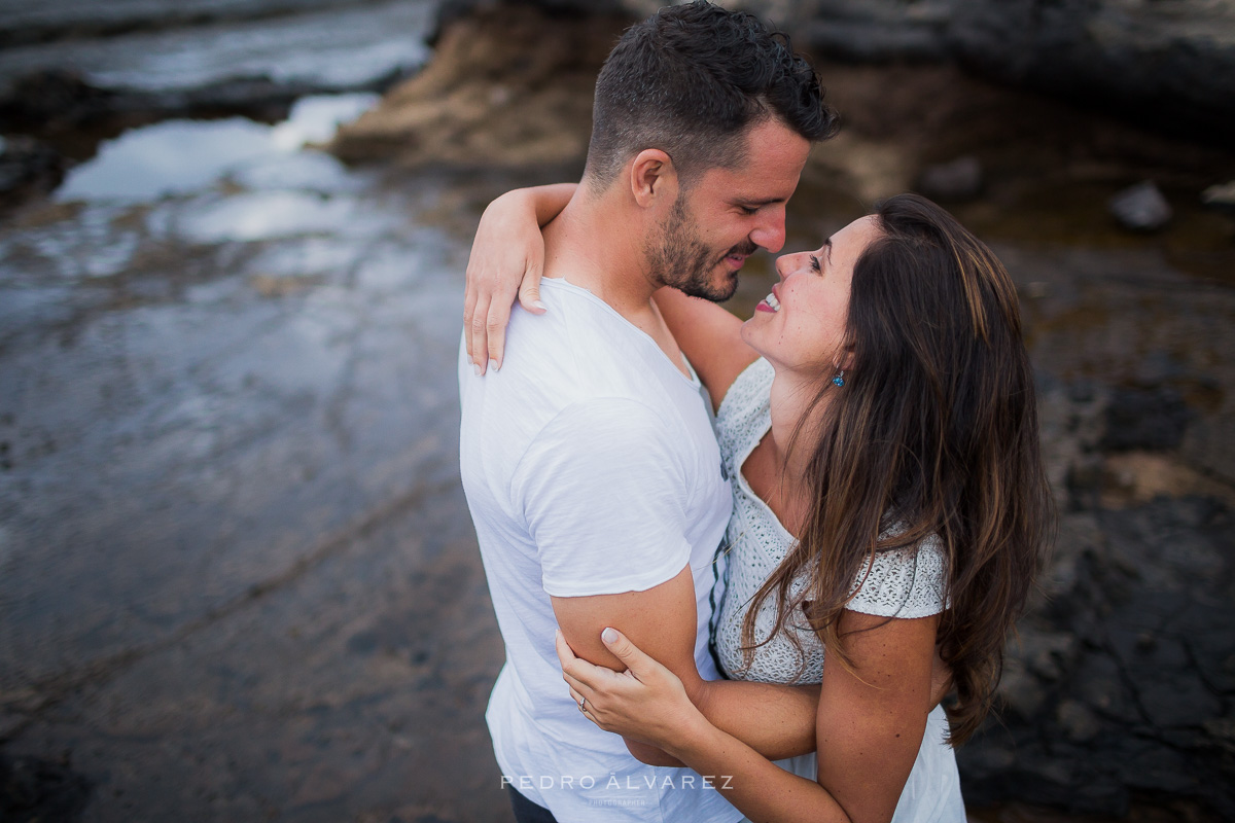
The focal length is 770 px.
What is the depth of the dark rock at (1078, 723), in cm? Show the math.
Opposite edges: (1059, 703), (1093, 737)
True span ≈ 15.6 cm
Apparent span = √((1093 - 1059)² + (737 - 703)²) = 48 px
Distance from the camera = focal length · true span / apparent span = 770 · 15.6 / 48 = 250.2 cm
